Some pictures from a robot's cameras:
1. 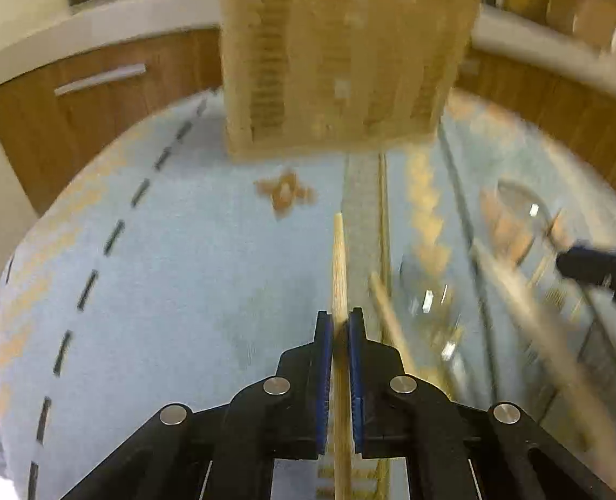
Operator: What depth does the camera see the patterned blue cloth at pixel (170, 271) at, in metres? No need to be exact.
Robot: 0.18 meters.
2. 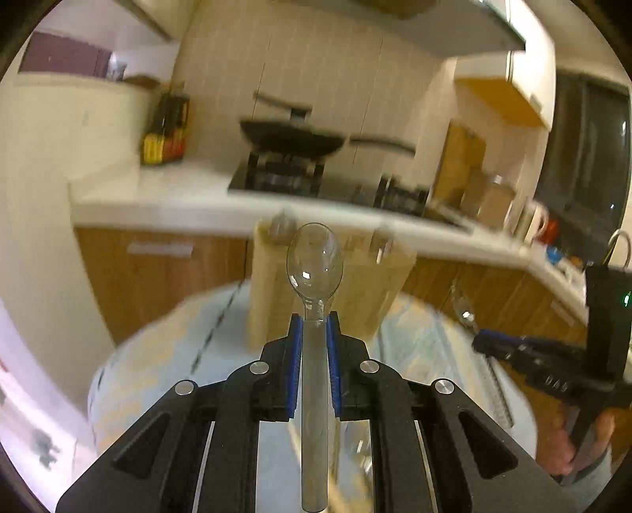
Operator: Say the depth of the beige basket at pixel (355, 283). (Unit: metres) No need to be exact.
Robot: 0.26 meters.
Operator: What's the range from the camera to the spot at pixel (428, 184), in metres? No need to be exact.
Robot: 1.13 meters.
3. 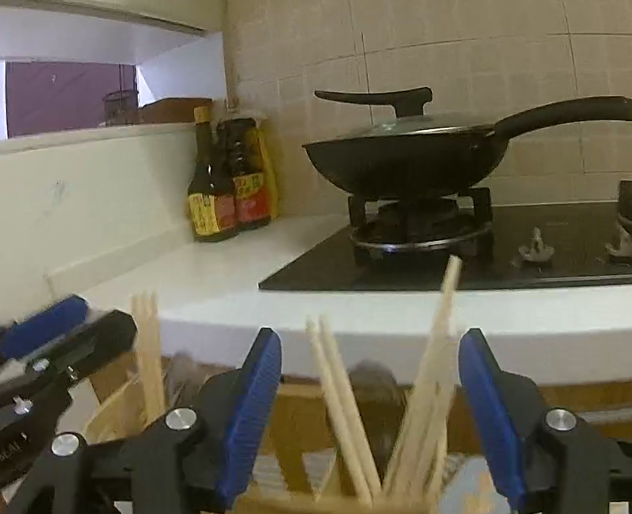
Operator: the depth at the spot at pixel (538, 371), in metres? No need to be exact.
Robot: 0.29 meters.
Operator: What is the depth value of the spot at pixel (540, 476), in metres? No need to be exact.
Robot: 0.06 meters.
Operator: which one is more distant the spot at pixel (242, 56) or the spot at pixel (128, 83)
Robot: The spot at pixel (128, 83).
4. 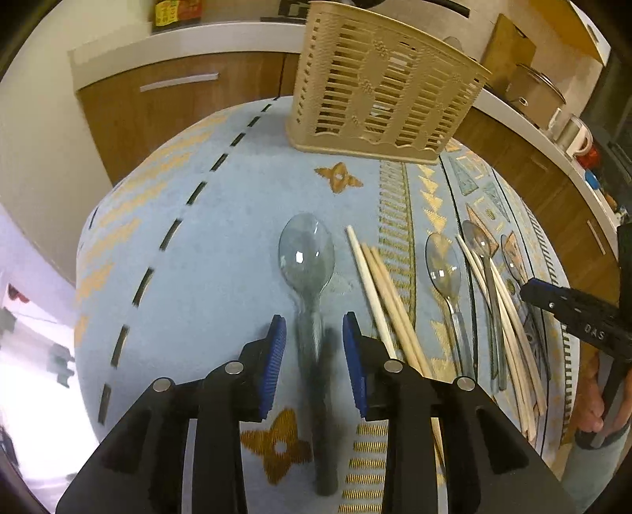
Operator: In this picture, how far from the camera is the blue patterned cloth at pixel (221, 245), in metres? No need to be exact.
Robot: 0.15 meters.
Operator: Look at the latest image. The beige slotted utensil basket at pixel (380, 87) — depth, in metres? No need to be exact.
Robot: 0.17 meters.
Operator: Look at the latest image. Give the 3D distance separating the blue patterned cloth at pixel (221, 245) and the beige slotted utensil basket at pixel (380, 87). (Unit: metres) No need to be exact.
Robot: 0.18 meters.
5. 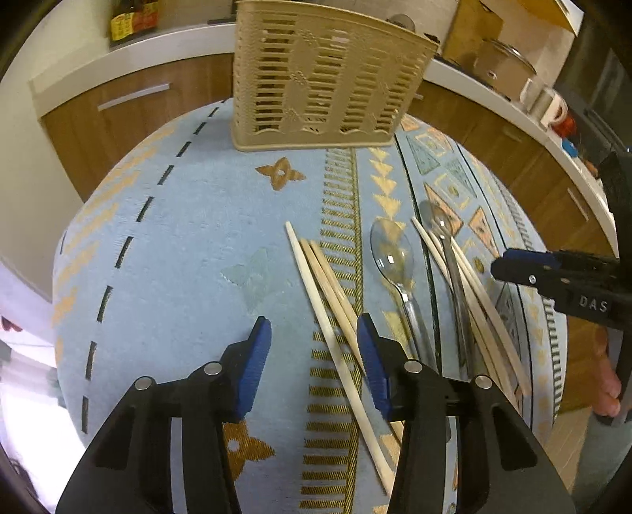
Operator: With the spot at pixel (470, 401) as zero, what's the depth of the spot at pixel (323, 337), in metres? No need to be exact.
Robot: 0.09 meters.
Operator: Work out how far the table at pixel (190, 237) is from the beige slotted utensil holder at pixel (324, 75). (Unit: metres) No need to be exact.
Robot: 0.17 meters.
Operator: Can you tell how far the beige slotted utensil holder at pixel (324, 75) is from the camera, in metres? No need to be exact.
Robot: 0.16 meters.
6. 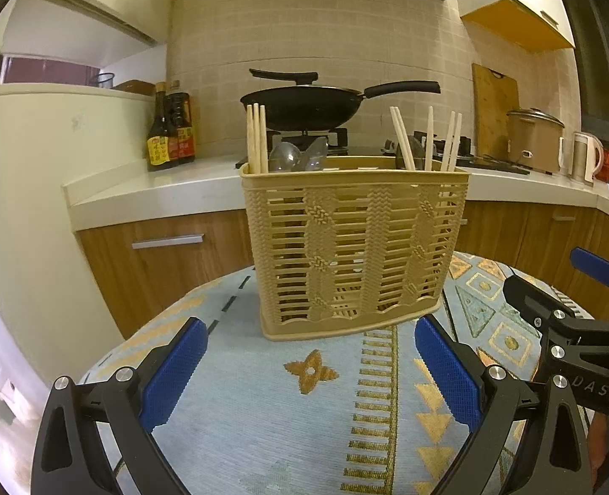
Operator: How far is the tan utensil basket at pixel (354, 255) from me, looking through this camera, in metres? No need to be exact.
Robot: 0.20 meters.
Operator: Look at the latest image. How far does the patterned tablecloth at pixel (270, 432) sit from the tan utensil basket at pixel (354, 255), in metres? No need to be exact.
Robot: 0.15 meters.
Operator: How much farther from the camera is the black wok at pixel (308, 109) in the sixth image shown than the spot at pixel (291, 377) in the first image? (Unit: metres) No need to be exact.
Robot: 0.44 meters.
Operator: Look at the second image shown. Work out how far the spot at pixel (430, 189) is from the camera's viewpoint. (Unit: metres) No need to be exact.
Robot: 1.14 meters.
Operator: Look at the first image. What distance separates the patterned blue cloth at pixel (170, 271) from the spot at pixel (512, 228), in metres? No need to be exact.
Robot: 0.24 meters.
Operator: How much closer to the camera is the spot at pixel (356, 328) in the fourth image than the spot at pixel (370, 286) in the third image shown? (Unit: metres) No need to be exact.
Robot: 0.33 meters.
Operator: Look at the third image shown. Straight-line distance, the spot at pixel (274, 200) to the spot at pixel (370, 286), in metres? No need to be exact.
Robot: 0.60 meters.
